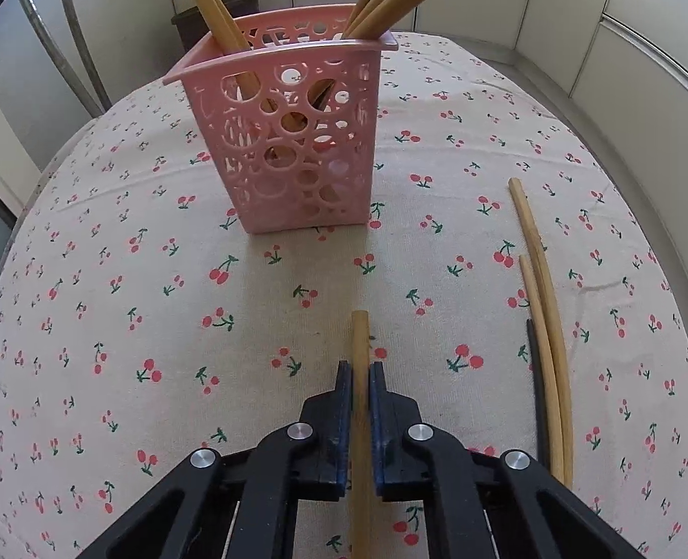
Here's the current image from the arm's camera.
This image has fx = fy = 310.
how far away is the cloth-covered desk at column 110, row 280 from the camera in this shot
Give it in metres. About 0.156m.
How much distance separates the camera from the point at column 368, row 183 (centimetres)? Approximately 13.7cm.
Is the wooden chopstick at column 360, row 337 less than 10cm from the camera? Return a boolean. False
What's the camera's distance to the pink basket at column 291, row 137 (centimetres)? Approximately 11.0cm.
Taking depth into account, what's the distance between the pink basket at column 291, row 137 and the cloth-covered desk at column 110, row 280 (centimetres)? 14.6cm or so.
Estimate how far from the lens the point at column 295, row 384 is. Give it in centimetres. 12.6cm.
